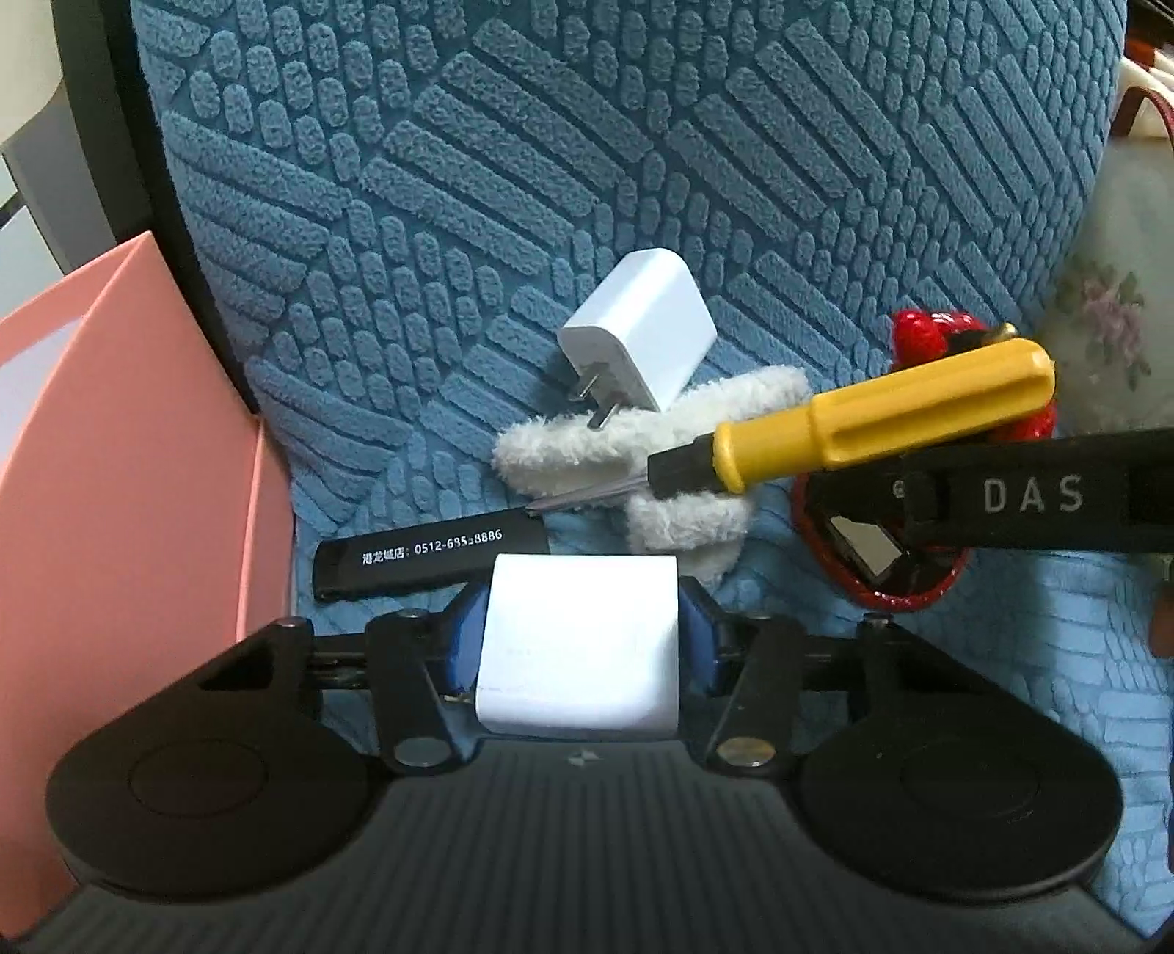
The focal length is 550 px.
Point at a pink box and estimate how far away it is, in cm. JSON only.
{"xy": [148, 521], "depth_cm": 10.5}
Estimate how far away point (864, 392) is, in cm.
12.2
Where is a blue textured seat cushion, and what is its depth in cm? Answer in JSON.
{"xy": [405, 187], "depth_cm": 12.9}
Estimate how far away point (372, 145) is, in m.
0.119
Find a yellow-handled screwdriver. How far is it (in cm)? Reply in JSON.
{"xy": [980, 389], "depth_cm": 10.5}
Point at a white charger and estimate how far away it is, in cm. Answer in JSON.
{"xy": [637, 339], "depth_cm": 16.0}
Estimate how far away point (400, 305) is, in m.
0.154
